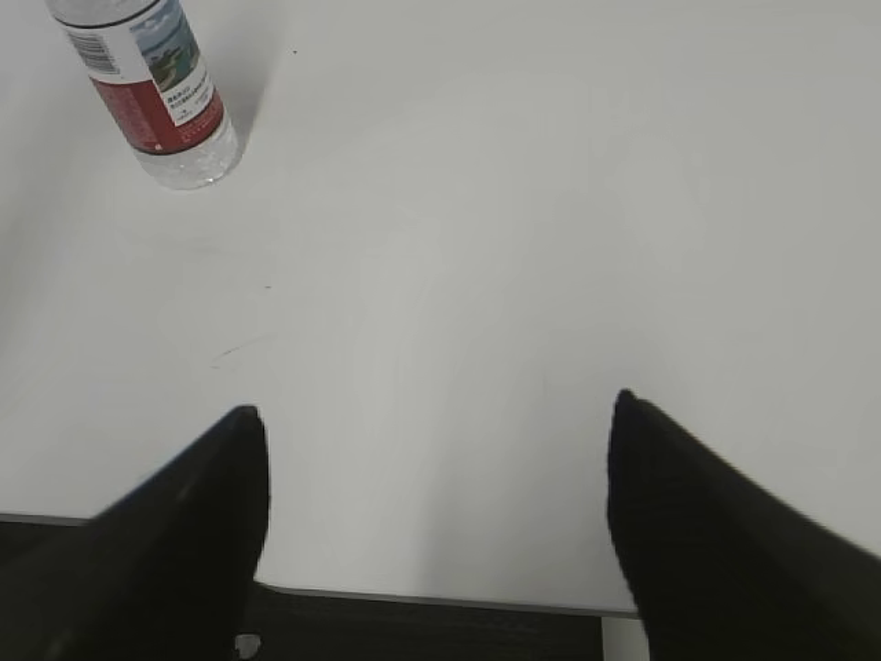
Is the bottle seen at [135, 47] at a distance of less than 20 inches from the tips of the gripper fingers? yep
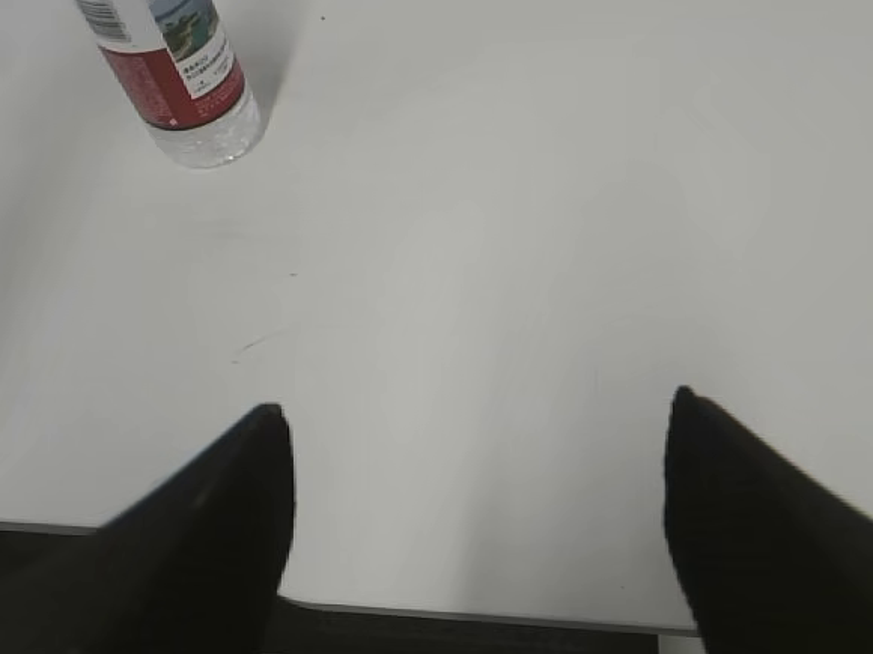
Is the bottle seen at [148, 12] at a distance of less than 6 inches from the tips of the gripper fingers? nope
